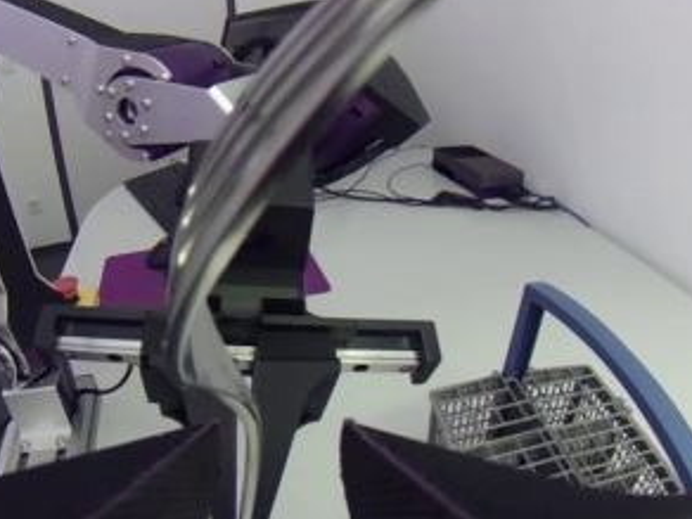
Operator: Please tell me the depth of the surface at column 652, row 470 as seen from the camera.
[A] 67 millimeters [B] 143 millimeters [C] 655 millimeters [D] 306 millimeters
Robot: D
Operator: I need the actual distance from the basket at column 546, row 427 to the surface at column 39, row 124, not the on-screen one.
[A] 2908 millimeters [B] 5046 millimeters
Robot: A
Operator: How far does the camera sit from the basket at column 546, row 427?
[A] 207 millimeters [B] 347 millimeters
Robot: B
